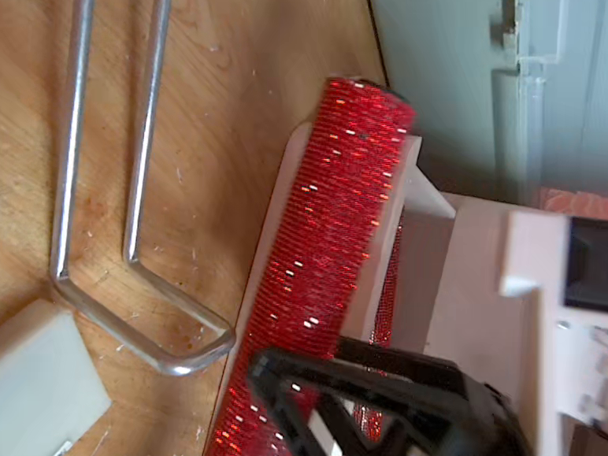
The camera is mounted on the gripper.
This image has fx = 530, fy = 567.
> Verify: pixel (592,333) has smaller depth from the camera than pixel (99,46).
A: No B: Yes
A
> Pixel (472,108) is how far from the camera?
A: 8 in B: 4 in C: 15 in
C
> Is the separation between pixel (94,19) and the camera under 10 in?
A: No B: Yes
B
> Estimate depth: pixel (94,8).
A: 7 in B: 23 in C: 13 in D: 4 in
A
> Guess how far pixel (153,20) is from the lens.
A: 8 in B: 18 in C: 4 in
A
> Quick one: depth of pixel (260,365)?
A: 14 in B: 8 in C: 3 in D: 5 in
B
